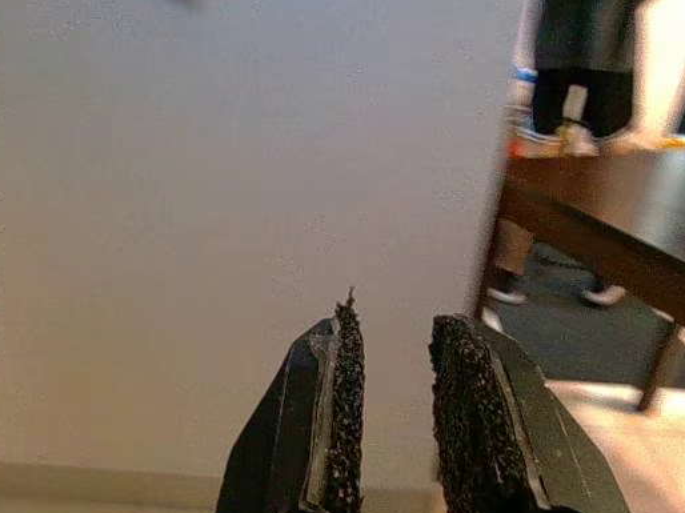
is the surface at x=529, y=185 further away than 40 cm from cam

Yes.

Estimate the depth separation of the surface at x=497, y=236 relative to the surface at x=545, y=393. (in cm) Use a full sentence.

Compared with the surface at x=545, y=393, the surface at x=497, y=236 is farther from the lens by 72.1 cm.

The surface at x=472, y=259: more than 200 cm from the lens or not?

No.

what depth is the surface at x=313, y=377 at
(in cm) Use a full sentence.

In camera coordinates, the surface at x=313, y=377 has a depth of 8.3 cm.

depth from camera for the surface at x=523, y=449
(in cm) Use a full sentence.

The surface at x=523, y=449 sits 7.1 cm from the camera.

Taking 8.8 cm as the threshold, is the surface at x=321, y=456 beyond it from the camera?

No.

